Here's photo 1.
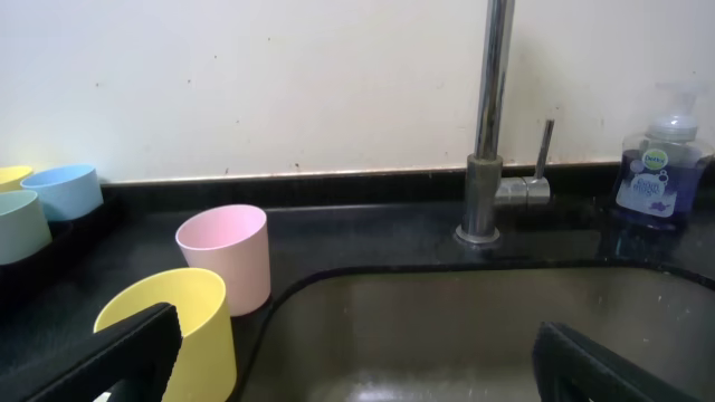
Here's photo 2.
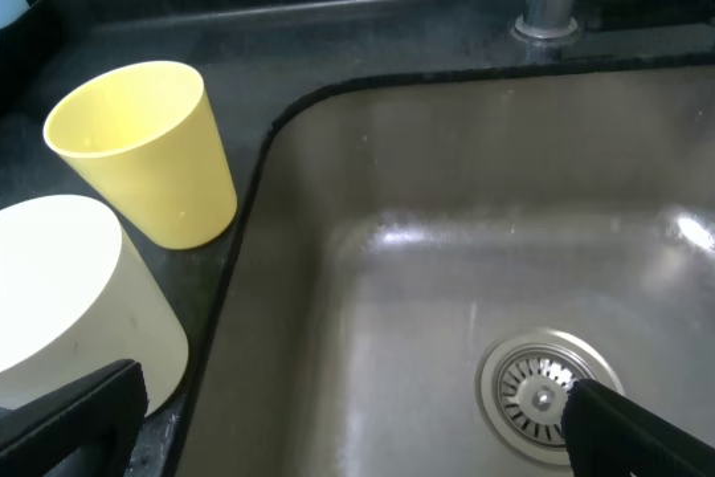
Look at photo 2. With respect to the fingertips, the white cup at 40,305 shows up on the left side of the frame.
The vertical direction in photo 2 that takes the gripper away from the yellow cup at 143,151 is down.
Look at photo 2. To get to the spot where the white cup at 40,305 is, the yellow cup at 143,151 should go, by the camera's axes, 0.7 centimeters left, 6.2 centimeters down and 5.6 centimeters back.
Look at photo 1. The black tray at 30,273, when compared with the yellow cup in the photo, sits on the left.
